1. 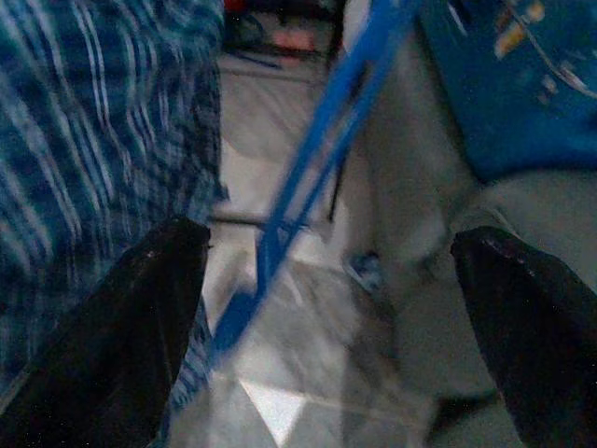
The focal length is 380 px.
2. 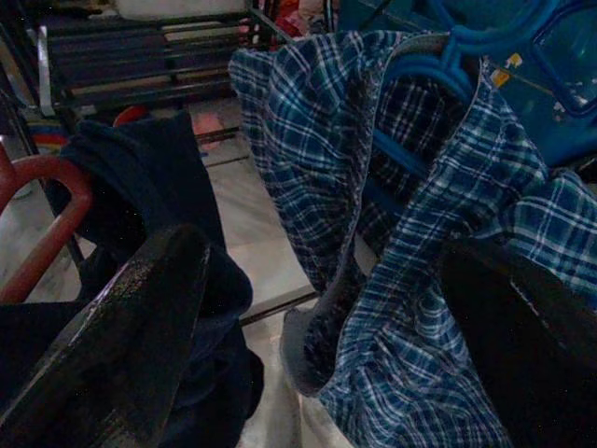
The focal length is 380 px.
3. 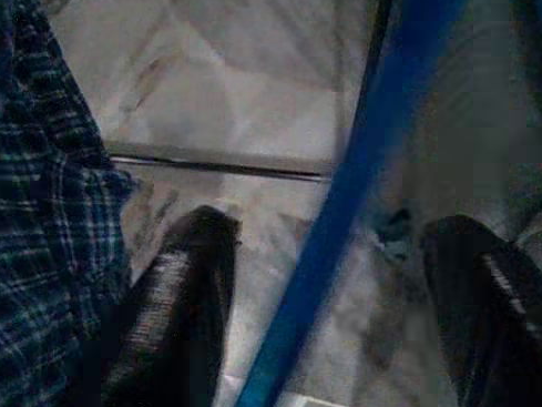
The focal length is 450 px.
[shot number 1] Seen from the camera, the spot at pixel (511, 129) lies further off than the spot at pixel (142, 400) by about 0.38 m.
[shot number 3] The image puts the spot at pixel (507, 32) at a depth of 0.47 m.
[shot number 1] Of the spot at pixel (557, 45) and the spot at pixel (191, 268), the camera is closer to the spot at pixel (191, 268).
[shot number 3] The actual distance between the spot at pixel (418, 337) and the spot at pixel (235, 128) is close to 0.52 m.
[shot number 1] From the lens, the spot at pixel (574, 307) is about 0.06 m away.
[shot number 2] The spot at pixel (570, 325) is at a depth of 0.06 m.
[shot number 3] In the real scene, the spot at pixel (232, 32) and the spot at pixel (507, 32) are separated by 0.63 m, point to point.
